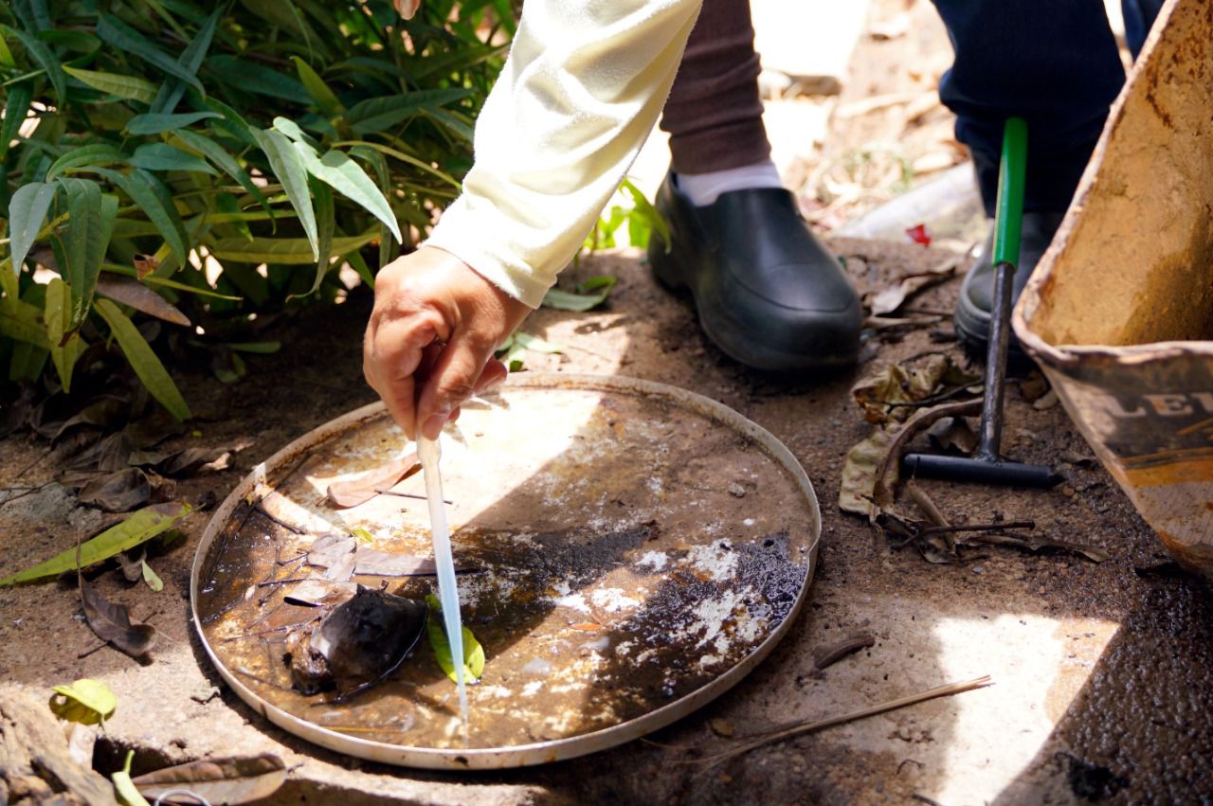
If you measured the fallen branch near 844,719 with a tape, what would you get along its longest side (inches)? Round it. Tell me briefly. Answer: I'd guess 8 inches.
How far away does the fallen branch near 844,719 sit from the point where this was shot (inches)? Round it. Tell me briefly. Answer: 40 inches or so.
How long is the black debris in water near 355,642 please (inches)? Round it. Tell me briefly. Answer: Best guess, 4 inches.
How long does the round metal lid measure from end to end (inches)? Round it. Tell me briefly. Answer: Around 17 inches long.
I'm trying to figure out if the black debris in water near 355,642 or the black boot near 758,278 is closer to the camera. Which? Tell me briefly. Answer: The closer one is the black debris in water.
